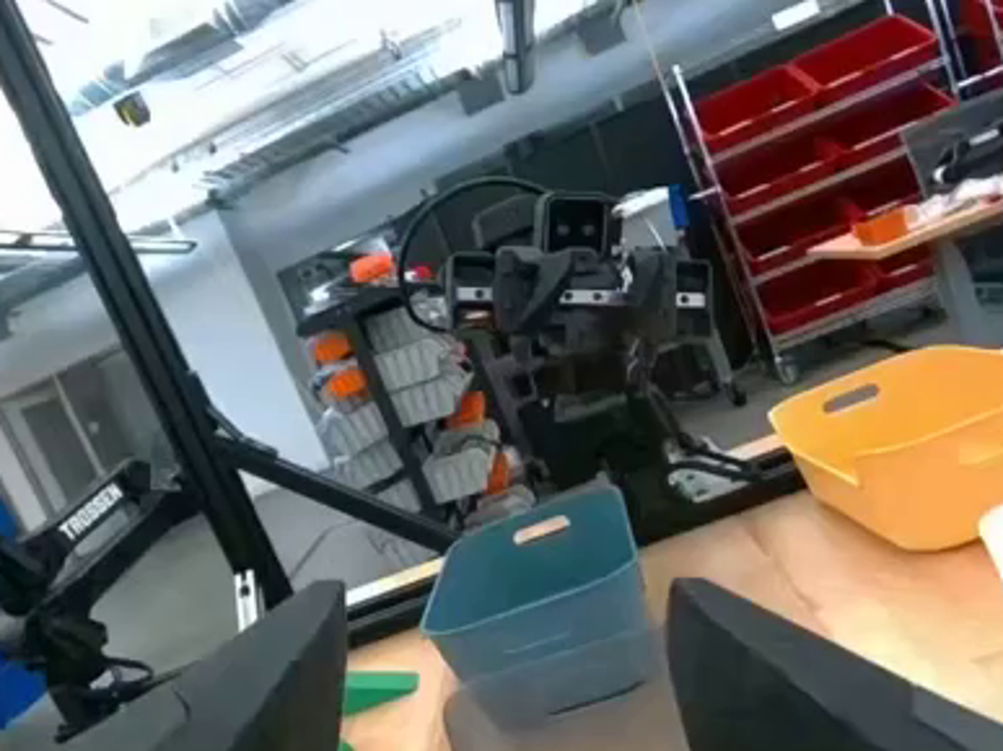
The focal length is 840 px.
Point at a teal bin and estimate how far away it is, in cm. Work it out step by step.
Position in the image: (537, 609)
Opposite edges: (440, 646), (638, 578)
Size in pixels = sqrt((638 - 440)^2 + (646 - 578)^2) = 209 px
Physical size: about 12.3 cm
Depth = focal length * physical size / size in pixels = 840 * 12.3 / 209 = 49.4 cm
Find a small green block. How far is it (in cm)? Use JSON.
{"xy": [377, 687], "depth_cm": 64.5}
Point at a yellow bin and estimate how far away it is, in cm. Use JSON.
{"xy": [993, 428], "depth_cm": 47.0}
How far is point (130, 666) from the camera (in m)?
0.85
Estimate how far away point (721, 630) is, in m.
0.09
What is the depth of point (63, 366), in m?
4.69
